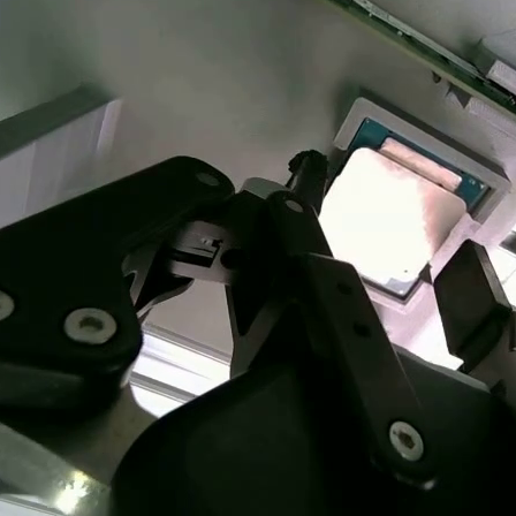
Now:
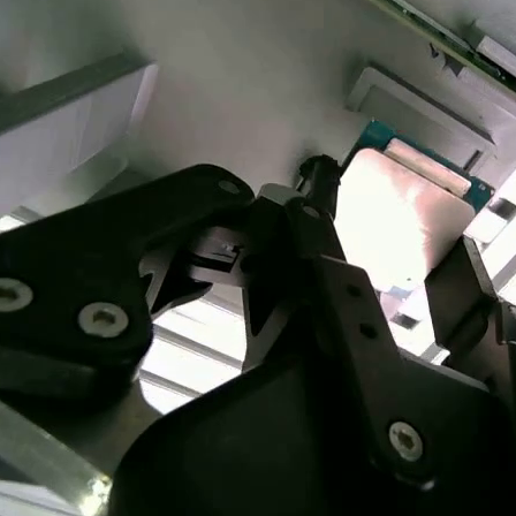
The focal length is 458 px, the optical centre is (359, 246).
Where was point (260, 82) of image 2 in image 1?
[238, 116]
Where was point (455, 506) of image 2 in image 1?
on the gripper
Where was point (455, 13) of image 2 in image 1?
[458, 31]
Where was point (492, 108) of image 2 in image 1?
[505, 140]
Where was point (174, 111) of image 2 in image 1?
[143, 150]
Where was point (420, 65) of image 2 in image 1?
[420, 92]
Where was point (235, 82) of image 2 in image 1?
[209, 117]
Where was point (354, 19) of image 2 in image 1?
[341, 42]
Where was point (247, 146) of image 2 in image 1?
hidden
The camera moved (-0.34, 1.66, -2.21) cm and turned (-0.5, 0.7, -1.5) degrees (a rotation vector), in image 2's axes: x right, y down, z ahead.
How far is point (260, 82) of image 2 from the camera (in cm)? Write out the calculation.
Same point in image 1: (238, 116)
Lens distortion: small
Corrected for the turn = (238, 116) rotated by (0.5, -0.7, 1.5) degrees = (235, 108)
Disparity in y = 108 - 82 = 26 px
Pixels from centre = 108 - 246 = -138 px
Depth = (focal length × move down - pixels from centre × move ahead) / disparity = (458 × 1.66 - (-138) × (-2.21)) / 26 = (760.28 - 304.98) / 26 = 455.3 / 26 = 17.5 cm
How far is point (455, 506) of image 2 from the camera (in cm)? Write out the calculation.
Same point in image 1: it moves with the camera, so can't triangulate
Depth ≈ 6.4 cm
